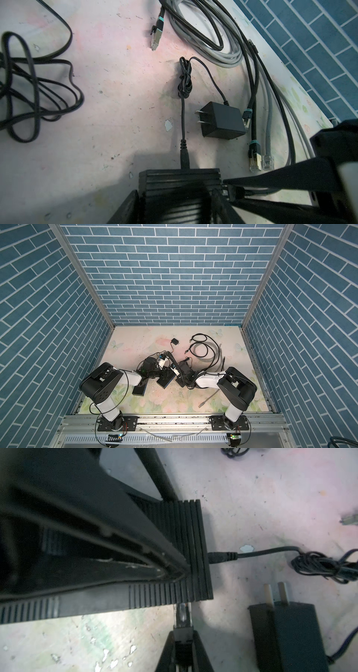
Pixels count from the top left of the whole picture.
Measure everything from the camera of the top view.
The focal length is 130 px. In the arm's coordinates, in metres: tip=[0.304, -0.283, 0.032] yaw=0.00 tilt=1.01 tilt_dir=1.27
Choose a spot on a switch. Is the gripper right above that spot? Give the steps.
Switch: pixel (180, 178)
Where the gripper would land: (173, 195)
Offset right in the picture ≈ 0.002 m
Offset up in the picture ≈ 0.010 m
Picture right, in the arm's axes = (cos(yaw), sin(yaw)) = (cos(0.00), sin(0.00)) = (1.000, 0.000)
Picture up, in the arm's axes = (-sin(yaw), cos(yaw)) = (0.000, 1.000)
Move = offset right * picture right + offset up * picture up = 0.002 * (1.000, 0.000) + 0.010 * (0.000, 1.000) = (0.002, 0.010) m
New position = tip + move = (0.304, -0.283) + (0.002, 0.010) = (0.306, -0.273) m
Length of the move = sqrt(0.002^2 + 0.010^2) = 0.010 m
Lined up (within 0.02 m)? 0.010 < 0.02, so yes
